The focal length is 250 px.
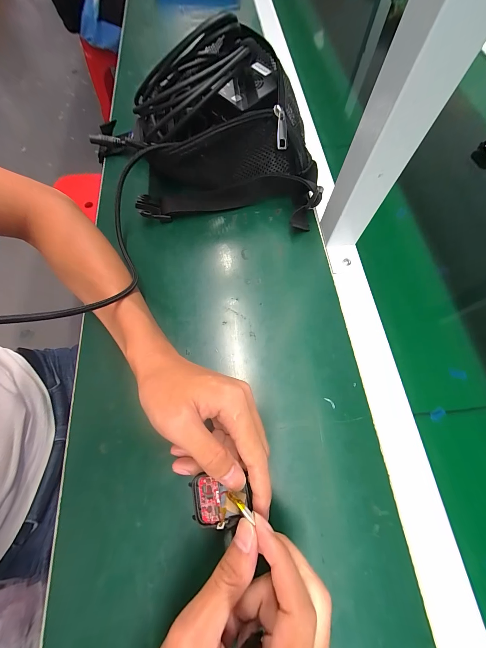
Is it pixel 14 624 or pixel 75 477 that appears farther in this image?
pixel 14 624

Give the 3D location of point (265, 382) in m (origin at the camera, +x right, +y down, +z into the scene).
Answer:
(0.024, 0.061, 0.262)

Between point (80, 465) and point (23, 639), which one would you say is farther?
point (23, 639)

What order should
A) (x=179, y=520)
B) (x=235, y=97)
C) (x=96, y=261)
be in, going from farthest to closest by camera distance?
(x=235, y=97) > (x=96, y=261) > (x=179, y=520)

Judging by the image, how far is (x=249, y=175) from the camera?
32.4 centimetres

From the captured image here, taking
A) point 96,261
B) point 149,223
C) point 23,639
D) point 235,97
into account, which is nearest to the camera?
point 96,261

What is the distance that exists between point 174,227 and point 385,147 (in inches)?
9.93

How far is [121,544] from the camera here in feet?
0.69

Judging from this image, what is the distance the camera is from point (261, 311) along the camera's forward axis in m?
0.29

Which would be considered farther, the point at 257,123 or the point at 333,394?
the point at 257,123

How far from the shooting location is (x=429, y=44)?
151 millimetres

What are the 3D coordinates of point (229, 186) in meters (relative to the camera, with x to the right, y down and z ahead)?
(-0.017, -0.181, 0.326)

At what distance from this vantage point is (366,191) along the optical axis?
248mm

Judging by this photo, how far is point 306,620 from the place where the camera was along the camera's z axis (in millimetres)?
131

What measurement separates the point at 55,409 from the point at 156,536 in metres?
0.29

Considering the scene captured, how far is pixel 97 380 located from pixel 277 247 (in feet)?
0.85

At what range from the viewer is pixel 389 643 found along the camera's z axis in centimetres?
19.0

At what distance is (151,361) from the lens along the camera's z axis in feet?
0.69

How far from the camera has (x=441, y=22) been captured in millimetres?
143

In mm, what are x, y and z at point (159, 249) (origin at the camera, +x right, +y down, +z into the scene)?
(-110, -98, 329)

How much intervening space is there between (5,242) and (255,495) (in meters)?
0.57

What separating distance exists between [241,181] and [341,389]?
0.910 ft

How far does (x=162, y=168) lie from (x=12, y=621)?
0.81 metres
